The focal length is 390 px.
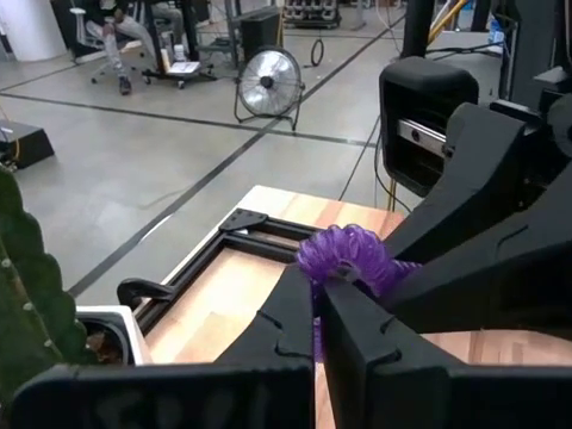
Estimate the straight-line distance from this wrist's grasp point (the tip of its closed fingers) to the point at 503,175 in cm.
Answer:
7.1

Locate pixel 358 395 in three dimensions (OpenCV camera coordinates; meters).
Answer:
(0.013, 0.032, 0.067)

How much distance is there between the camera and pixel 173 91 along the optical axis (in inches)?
164.38

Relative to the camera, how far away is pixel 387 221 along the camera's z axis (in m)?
0.64

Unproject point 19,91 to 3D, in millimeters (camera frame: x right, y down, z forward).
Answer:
(-3128, -1449, 4477)

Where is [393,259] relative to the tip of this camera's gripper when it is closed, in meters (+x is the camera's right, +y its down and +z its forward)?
(0.023, -0.007, 0.005)

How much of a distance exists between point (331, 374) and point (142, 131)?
3547 mm

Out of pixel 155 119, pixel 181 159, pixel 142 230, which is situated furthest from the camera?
pixel 155 119

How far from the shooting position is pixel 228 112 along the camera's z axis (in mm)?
3556

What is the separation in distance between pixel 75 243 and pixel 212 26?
3.85 m

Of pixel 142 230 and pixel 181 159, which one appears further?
pixel 181 159

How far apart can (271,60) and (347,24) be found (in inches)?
123.68

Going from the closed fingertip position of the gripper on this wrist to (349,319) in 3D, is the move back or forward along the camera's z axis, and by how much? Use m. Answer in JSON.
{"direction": "back", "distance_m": 0.035}

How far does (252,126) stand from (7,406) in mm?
3125

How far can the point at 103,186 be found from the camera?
8.573 ft

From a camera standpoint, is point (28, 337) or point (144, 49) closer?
point (28, 337)

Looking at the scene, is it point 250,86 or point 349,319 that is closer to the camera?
point 349,319

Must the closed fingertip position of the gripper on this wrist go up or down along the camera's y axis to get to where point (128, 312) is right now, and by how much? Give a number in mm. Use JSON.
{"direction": "down", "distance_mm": 63}

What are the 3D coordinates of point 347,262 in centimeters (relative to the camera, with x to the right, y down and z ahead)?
(1.6, 1.3, 10.0)

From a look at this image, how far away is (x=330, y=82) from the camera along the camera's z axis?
4061mm

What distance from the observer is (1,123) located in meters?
3.07

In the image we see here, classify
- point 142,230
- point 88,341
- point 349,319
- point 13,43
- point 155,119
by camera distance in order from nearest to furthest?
1. point 349,319
2. point 88,341
3. point 142,230
4. point 155,119
5. point 13,43

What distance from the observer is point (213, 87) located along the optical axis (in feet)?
13.67

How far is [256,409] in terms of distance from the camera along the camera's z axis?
0.04m

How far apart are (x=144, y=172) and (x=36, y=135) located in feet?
3.08

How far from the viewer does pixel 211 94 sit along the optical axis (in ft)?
13.09

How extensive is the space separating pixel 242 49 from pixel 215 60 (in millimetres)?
859
